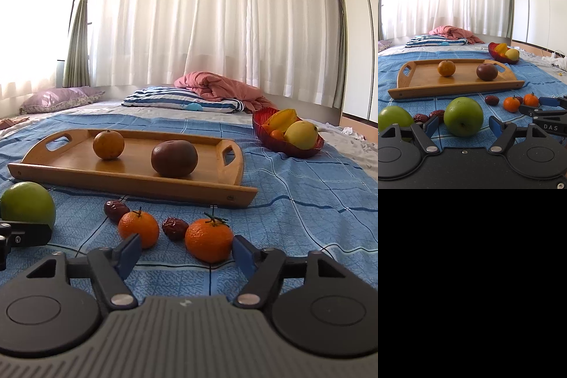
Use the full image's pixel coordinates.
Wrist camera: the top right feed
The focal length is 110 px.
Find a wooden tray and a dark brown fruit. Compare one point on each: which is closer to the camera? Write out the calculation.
Wooden tray: pixel (429, 90), depth: about 23.6 cm
Dark brown fruit: pixel (487, 71), depth: about 31.1 cm
Comparison: 23.6 < 31.1
Answer: wooden tray
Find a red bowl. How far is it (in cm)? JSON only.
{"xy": [496, 54], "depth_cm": 59.7}
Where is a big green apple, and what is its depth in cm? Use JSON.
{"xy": [463, 116], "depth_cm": 13.6}
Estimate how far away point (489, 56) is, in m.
0.677
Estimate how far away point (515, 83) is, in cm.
30.2
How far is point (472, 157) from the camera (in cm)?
5.4
